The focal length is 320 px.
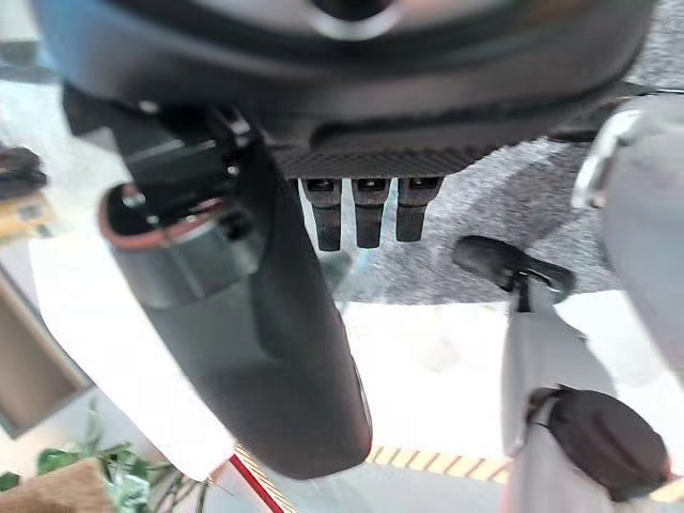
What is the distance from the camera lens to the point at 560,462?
24.7 centimetres

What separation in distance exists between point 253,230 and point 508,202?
1.957 ft

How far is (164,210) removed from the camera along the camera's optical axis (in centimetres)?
6.2

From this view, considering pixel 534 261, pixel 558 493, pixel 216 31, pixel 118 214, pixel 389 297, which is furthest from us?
pixel 389 297

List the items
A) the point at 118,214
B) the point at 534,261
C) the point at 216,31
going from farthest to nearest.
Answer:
the point at 534,261 > the point at 118,214 > the point at 216,31

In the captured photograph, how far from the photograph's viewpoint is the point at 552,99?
55 millimetres

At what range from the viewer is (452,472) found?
92.5cm

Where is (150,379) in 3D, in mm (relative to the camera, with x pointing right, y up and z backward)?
(-334, -200, -570)

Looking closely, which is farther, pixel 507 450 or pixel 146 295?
pixel 507 450

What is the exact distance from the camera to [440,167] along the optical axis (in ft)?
0.271

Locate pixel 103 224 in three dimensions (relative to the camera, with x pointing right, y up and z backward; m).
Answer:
(-0.047, 0.008, -0.065)

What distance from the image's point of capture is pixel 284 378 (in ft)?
0.265

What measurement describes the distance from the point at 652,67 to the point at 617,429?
450 millimetres

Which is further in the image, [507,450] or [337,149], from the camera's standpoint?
[507,450]

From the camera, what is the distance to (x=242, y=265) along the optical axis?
6.5 centimetres

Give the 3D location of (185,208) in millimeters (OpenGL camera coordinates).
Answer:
(-29, 11, -61)

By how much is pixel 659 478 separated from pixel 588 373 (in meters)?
0.107

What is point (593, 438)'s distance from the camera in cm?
24.4

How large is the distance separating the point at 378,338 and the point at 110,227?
81.8 cm

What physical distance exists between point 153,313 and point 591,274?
67.8cm

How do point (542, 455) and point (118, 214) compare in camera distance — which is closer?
point (118, 214)

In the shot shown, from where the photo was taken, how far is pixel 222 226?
2.42 inches

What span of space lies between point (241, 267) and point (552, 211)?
61.4cm
